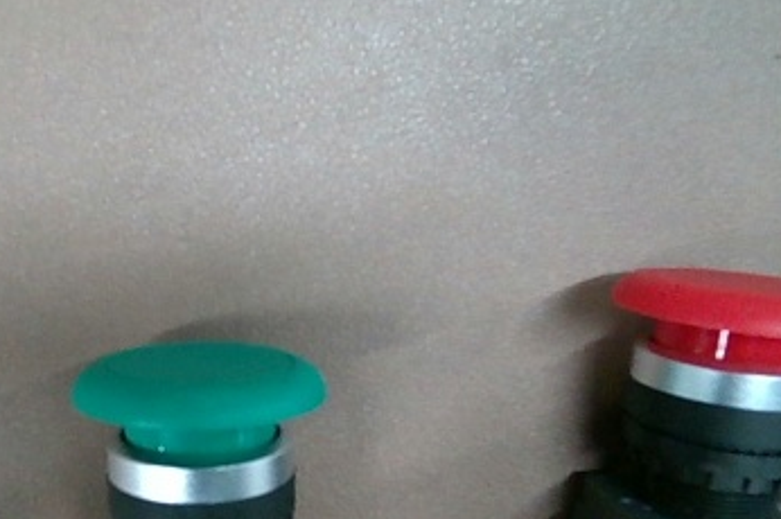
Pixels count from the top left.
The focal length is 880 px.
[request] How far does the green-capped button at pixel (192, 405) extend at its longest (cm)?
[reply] 3.6 cm
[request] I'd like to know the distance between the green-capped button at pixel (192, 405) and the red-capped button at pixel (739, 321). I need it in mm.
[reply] 77 mm
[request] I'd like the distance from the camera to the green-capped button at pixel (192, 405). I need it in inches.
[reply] 4.8 in
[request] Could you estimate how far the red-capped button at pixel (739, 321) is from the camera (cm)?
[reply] 12.1 cm
